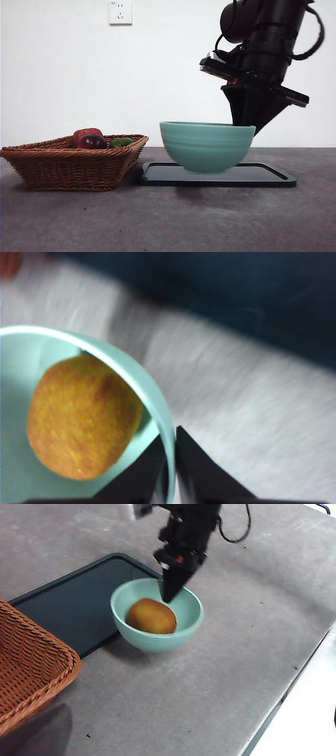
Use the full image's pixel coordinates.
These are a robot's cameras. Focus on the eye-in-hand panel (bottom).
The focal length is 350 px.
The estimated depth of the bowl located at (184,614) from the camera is 54.7 cm.
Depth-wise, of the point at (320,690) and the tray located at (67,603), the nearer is the point at (320,690).
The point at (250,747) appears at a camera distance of 44.5 cm.
